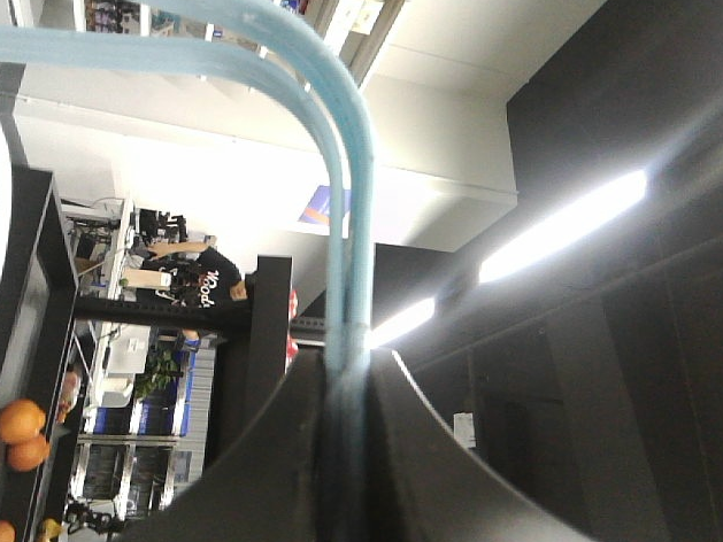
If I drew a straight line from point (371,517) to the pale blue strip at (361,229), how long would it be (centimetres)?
Approximately 4.9 centimetres.
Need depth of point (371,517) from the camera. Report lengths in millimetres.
Approximately 97 millimetres.
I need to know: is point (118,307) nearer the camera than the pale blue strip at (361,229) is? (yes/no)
No.
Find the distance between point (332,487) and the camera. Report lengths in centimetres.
Approximately 9.5 centimetres.
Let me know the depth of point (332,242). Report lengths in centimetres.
Approximately 10.9 centimetres.
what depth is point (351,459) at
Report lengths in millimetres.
Approximately 97 millimetres.
